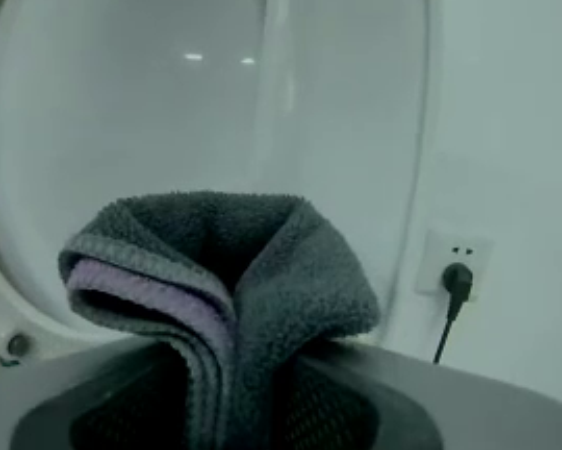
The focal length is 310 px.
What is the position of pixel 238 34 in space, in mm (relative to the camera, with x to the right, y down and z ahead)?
(-18, -87, 126)

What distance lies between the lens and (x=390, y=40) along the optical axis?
0.345 ft

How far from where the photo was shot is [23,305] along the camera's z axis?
0.19m

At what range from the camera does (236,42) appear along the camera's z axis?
127 mm

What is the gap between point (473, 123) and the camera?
1.014 ft

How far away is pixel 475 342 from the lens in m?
0.39

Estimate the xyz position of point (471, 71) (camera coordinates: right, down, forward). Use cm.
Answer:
(21.0, -15.6, 29.1)

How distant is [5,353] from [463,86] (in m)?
0.50

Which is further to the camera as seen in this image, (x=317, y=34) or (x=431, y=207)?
(x=431, y=207)

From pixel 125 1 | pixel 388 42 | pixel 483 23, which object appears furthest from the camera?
pixel 483 23

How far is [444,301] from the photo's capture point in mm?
373

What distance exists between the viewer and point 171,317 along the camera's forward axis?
0.267 ft

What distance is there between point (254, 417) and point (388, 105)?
116 mm

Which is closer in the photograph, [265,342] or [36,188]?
[265,342]

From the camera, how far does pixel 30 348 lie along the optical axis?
201 mm

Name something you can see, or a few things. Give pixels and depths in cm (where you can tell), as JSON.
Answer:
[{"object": "cloth", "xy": [225, 276]}, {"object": "wall socket", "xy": [436, 259], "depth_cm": 36.1}, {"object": "raised seat", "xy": [173, 67]}]

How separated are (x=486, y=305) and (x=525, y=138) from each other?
0.20 meters

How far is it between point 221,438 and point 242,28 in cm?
16.1
